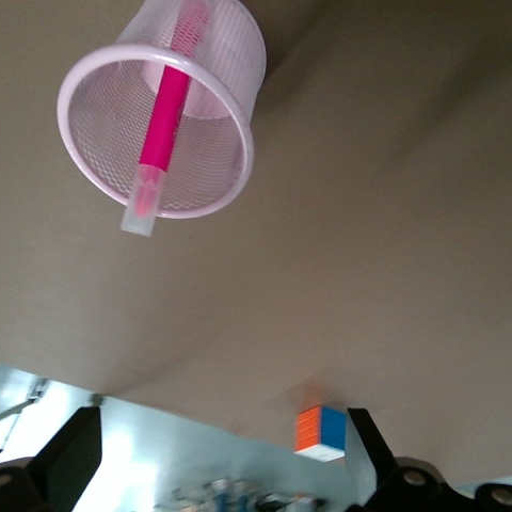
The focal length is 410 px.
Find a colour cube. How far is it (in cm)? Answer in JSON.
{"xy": [322, 433], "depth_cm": 64.0}
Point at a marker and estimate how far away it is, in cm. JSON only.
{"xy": [168, 116], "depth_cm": 17.7}
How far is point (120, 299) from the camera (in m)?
0.470
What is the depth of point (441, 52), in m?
0.228
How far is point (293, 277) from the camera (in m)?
0.405
